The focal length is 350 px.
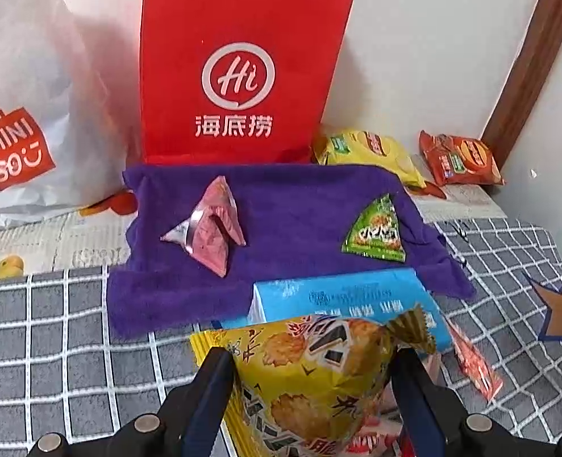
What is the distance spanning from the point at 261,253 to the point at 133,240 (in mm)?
136

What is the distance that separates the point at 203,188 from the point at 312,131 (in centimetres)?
15.9

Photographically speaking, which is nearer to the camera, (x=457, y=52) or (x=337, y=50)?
(x=337, y=50)

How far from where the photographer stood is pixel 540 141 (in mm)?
566

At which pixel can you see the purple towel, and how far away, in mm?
(295,219), 432 mm

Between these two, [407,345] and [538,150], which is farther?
[538,150]

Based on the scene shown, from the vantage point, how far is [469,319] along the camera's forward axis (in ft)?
1.139

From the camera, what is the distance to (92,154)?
36.0cm

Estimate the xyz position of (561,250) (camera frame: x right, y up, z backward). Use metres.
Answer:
(0.556, -0.027, -0.532)

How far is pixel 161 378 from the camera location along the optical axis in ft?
0.839

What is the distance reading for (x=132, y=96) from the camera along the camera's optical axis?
434 mm

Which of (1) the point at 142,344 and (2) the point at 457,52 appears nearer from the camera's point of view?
(1) the point at 142,344

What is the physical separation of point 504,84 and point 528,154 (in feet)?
0.529

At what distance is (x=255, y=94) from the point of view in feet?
1.305

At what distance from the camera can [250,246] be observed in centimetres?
38.2

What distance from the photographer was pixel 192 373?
26.4 cm

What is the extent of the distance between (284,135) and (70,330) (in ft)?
1.103

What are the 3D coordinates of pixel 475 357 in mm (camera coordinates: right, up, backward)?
(190, -123, -287)

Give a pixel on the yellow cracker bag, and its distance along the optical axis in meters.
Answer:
(312, 383), 0.083 meters
